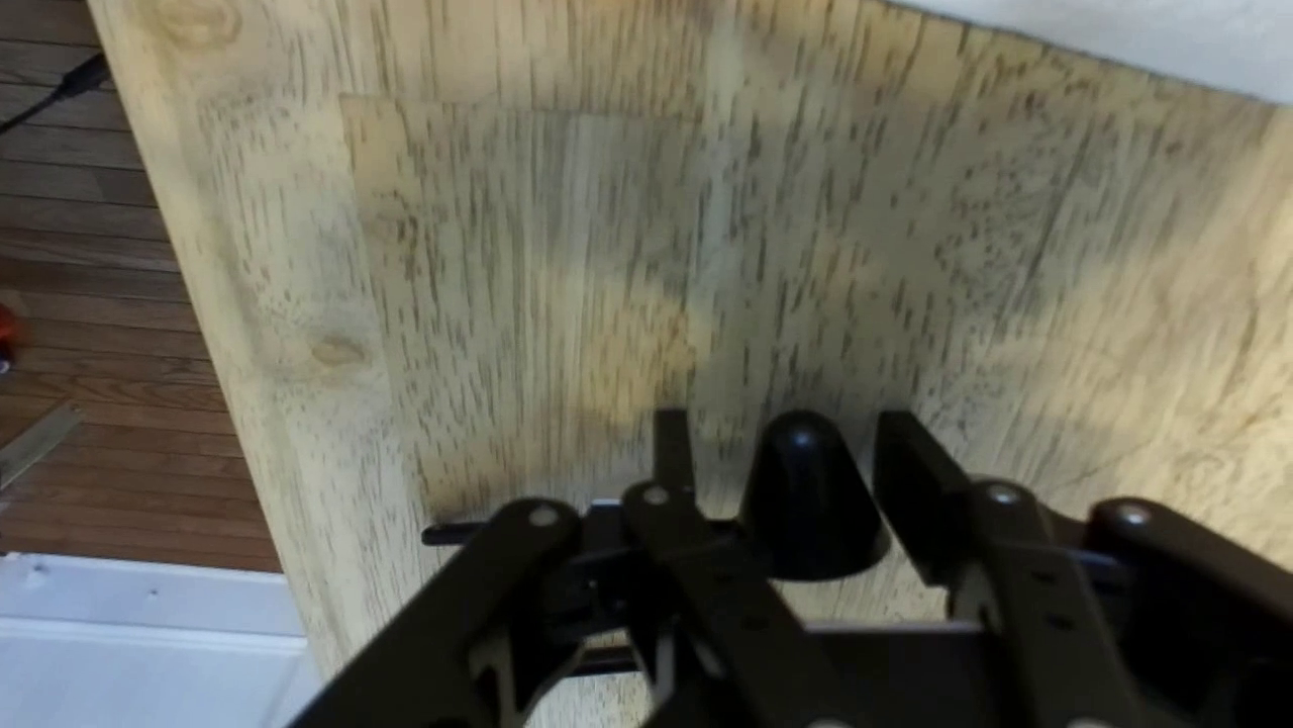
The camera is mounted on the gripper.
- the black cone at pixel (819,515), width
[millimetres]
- around 29 millimetres
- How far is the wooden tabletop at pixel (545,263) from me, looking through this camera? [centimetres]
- around 14.6 centimetres
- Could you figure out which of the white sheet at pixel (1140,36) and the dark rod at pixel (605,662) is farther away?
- the dark rod
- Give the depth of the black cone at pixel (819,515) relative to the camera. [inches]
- around 6.1 inches
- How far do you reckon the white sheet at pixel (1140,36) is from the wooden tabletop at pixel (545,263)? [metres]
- around 0.108 metres
